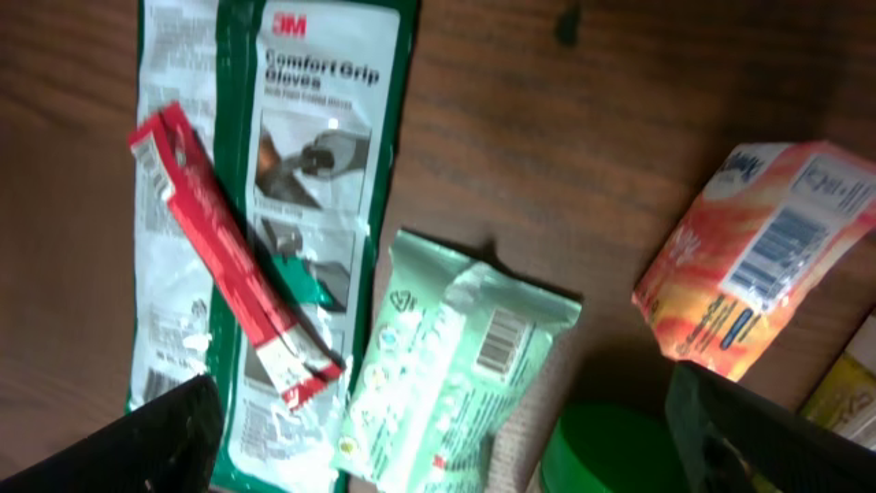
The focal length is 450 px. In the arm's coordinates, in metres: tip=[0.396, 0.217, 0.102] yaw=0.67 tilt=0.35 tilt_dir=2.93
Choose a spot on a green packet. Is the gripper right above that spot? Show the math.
Green packet: at (470, 323)
Where the gripper would land: (485, 294)
Offset right in the picture ≈ -0.006 m
Offset up in the picture ≈ -0.012 m
Picture right, in the arm's axes = (cos(yaw), sin(yaw)) = (cos(0.67), sin(0.67)) = (0.784, 0.621)
Picture up, in the arm's axes = (-sin(yaw), cos(yaw)) = (-0.621, 0.784)
Move = offset right · picture right + offset up · picture up = -0.006 · (0.784, 0.621) + (-0.012) · (-0.621, 0.784) = (0.003, -0.013) m
New position = tip + move = (0.396, 0.217) + (0.003, -0.013) = (0.399, 0.204) m
Distance to move = √(0.003² + (-0.013)²) = 0.013 m
Lined up (within 0.02 m)? 0.013 < 0.02, so yes
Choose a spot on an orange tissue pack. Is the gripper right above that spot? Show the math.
Orange tissue pack: at (780, 214)
Where the gripper would land: (485, 294)
Offset right in the picture ≈ 0.087 m
Offset up in the picture ≈ 0.039 m
Picture right, in the arm's axes = (cos(yaw), sin(yaw)) = (cos(0.67), sin(0.67)) = (0.784, 0.621)
Picture up, in the arm's axes = (-sin(yaw), cos(yaw)) = (-0.621, 0.784)
Move = offset right · picture right + offset up · picture up = 0.087 · (0.784, 0.621) + 0.039 · (-0.621, 0.784) = (0.044, 0.085) m
New position = tip + move = (0.396, 0.217) + (0.044, 0.085) = (0.440, 0.302) m
Distance to move = √(0.044² + 0.085²) = 0.096 m
Lined up (within 0.02 m)? 0.096 ≥ 0.02, so no
